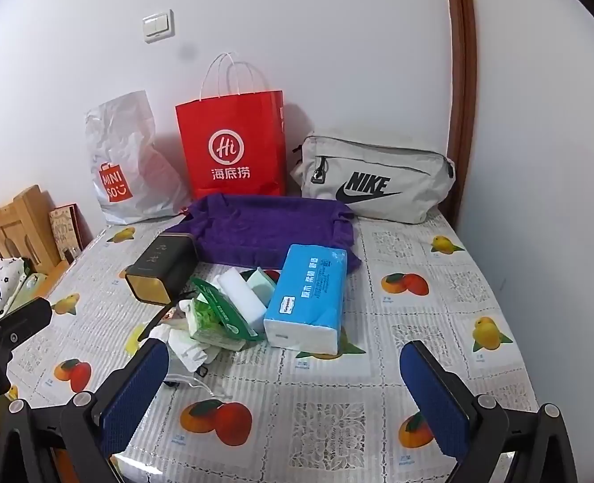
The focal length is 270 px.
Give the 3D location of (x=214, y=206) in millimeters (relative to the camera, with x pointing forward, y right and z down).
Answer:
(637, -198, -86)

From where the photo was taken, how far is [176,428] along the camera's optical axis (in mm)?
232

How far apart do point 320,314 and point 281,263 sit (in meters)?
0.166

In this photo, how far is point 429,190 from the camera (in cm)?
56.0

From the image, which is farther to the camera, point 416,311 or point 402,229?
point 402,229

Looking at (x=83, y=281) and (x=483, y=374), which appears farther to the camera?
(x=83, y=281)

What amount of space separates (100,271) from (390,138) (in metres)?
0.708

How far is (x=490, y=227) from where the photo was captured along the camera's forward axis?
57.3 cm

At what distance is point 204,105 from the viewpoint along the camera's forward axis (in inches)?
20.97

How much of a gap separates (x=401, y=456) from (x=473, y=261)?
405 mm

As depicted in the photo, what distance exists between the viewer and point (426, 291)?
0.407 meters

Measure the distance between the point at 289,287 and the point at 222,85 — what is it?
0.572 m

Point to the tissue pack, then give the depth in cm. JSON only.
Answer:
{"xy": [310, 298], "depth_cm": 32.6}

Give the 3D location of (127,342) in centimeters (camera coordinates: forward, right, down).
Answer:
(32.7, -25.0, 14.5)

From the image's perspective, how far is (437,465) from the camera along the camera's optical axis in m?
0.186

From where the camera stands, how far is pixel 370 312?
0.379 metres

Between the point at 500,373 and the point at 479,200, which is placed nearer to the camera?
the point at 500,373

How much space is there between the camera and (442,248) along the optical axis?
0.511 m
